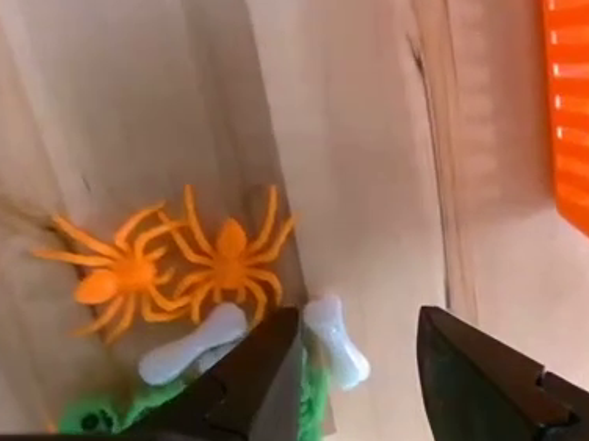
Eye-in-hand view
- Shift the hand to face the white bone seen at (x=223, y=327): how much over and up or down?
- left by 31mm / down by 1mm
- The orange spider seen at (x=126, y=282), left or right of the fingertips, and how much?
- left by 49mm
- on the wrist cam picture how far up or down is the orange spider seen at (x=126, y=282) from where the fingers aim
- up by 12mm
